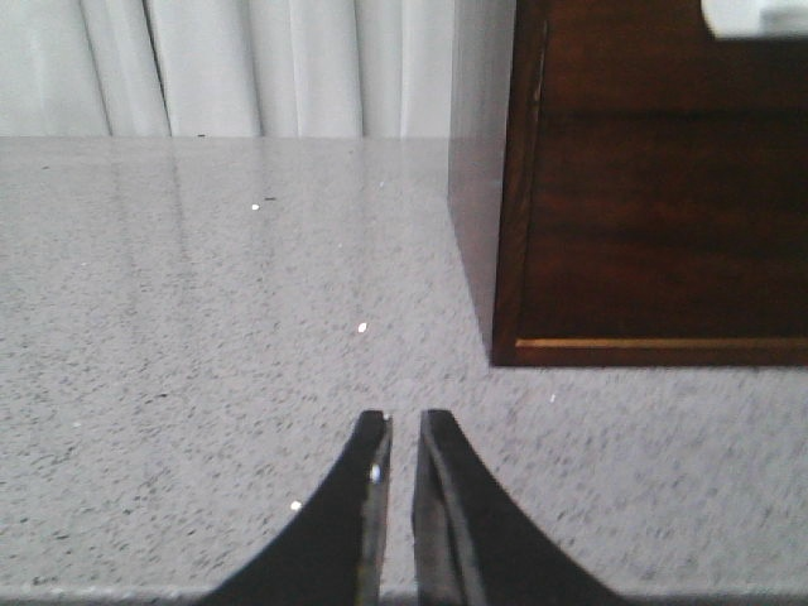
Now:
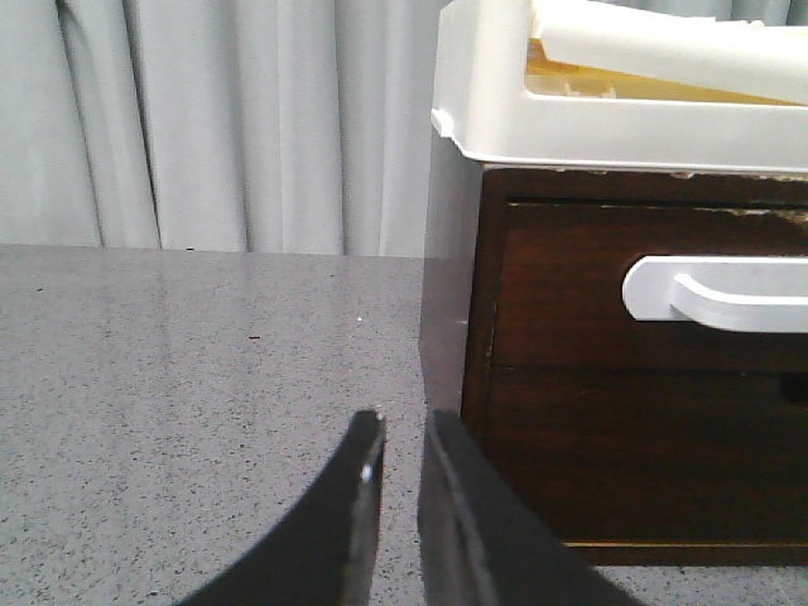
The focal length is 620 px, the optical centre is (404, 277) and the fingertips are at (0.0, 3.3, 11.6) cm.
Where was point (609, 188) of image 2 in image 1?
out of view
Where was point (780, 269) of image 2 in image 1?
out of view
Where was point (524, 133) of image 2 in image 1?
out of view
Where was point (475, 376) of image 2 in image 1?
[520, 131]
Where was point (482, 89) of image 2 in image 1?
out of view
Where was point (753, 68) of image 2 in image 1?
out of view
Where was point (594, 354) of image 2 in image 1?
[663, 91]
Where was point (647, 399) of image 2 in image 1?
[723, 152]
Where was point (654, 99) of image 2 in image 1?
out of view
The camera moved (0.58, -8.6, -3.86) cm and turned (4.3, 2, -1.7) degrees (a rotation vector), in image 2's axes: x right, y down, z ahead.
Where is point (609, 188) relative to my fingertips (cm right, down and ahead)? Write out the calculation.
Match in image 1: out of view, so can't triangulate
Estimated depth: about 26.5 cm
Right of the camera = (x - centre x) * depth / focal length = (609 - 404) * 26.5 / 620 = 8.8 cm
Down from the camera = (y - centre y) * depth / focal length = (188 - 277) * 26.5 / 620 = -3.8 cm
Offset = (right, down, depth) - fingertips = (8.8, -3.8, 26.5) - (0.0, 3.3, 11.6) = (8.8, -7.1, 14.9) cm
Would closing now pinch that exact spot? no
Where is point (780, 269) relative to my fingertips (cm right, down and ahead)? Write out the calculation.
Match in image 1: out of view, so can't triangulate
Estimated depth: about 26.9 cm
Right of the camera: about 16.1 cm
Down from the camera: about -0.3 cm
Offset = (right, down, depth) - fingertips = (16.1, -0.3, 26.9) - (0.0, 3.3, 11.6) = (16.1, -3.6, 15.3) cm
Would closing now pinch that exact spot? no
